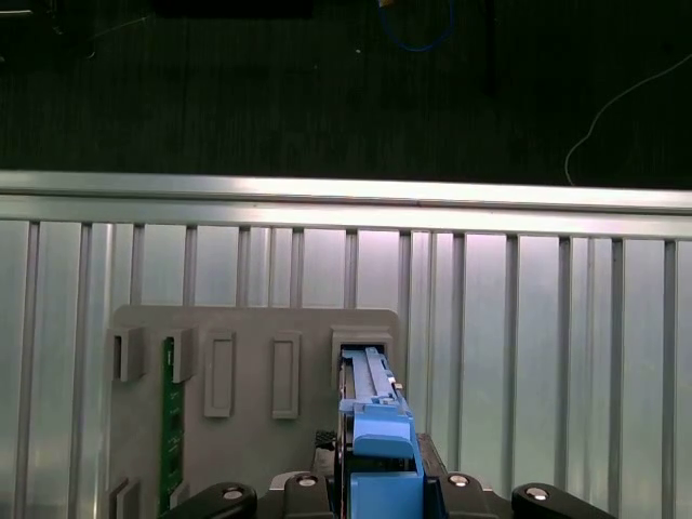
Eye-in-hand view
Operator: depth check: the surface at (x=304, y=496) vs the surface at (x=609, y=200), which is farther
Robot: The surface at (x=609, y=200) is further away.
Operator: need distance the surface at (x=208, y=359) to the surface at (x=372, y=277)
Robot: About 130mm.
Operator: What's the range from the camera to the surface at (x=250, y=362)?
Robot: Close to 303mm.
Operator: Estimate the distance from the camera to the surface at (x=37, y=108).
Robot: I'd estimate 1110mm.
